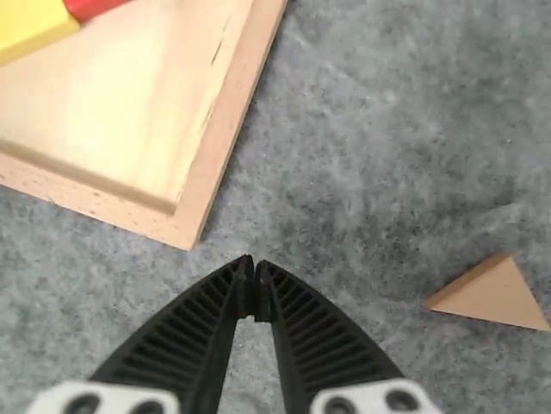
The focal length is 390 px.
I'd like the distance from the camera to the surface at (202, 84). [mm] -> 135
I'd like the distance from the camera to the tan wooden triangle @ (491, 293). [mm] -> 138
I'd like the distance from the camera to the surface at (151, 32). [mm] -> 134
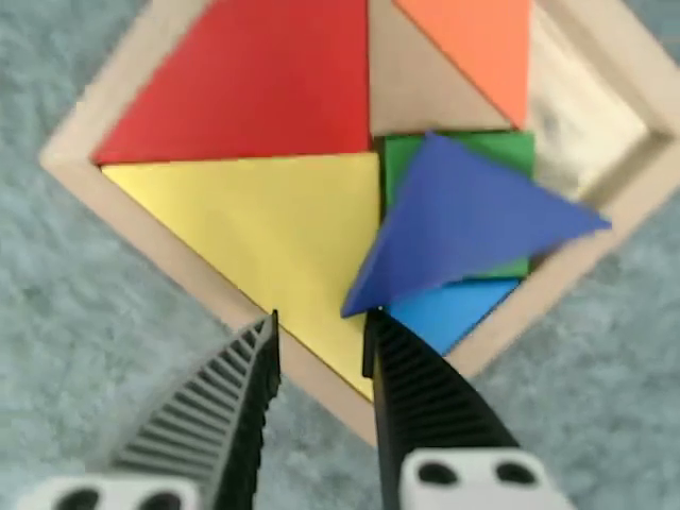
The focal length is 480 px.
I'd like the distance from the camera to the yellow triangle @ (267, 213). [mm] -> 114
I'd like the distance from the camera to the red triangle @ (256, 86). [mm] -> 105
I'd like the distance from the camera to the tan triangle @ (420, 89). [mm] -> 104
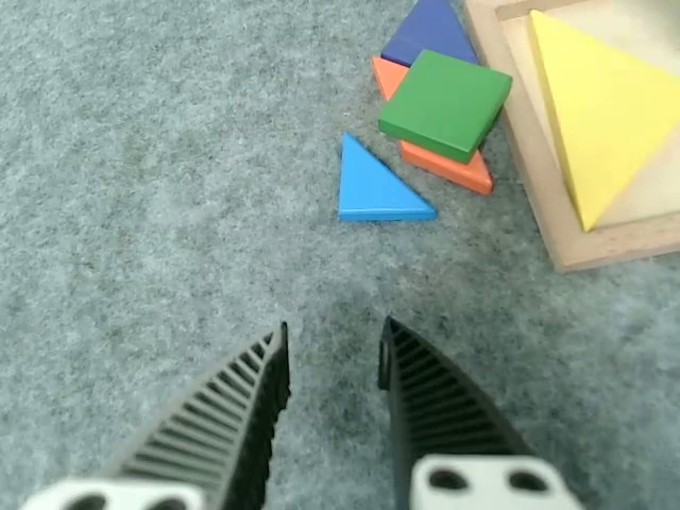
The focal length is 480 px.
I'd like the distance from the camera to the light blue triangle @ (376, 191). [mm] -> 161
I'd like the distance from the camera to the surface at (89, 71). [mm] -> 198
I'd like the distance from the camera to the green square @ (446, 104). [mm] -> 163
